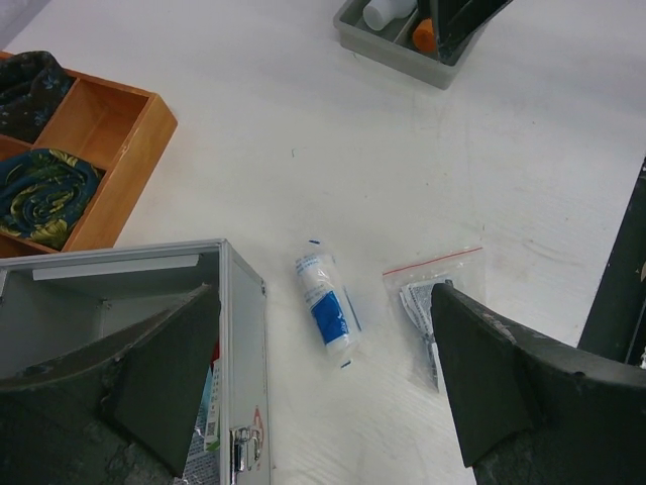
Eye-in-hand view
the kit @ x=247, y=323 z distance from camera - 28.1 cm
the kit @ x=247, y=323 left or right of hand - Left
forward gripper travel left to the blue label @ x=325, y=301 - 8.6 cm
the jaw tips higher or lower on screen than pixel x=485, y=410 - Higher
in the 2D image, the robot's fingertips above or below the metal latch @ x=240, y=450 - Above
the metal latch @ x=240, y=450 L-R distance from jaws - 4.6 cm left
